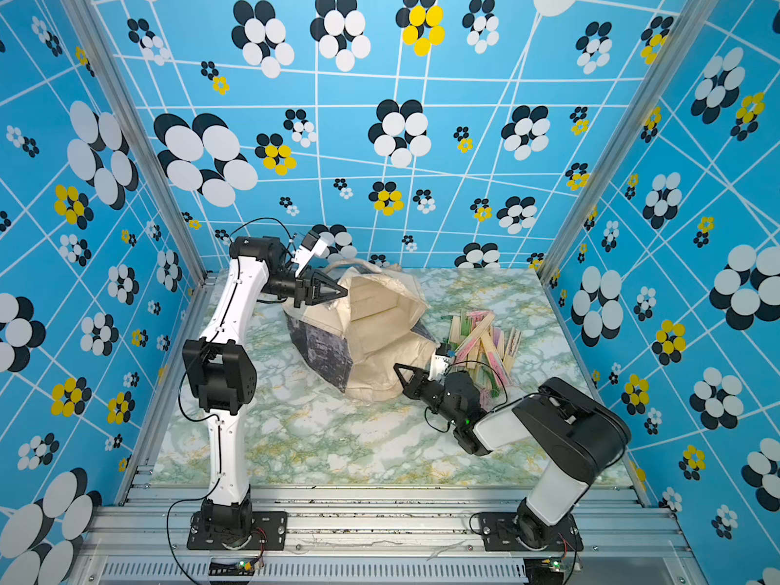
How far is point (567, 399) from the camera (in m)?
0.524
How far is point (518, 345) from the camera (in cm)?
103.6
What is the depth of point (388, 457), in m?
0.855
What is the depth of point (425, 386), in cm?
80.9
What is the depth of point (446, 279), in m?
1.221
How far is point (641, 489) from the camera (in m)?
0.847
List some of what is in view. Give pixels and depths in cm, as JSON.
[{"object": "pink paper folding fan", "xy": [480, 321], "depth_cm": 105.1}]
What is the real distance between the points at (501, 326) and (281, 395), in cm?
68.3
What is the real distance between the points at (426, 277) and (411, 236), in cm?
15.9
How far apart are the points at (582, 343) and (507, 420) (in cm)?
63.7
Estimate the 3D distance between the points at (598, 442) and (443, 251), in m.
0.817
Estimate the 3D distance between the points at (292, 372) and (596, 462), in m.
0.718
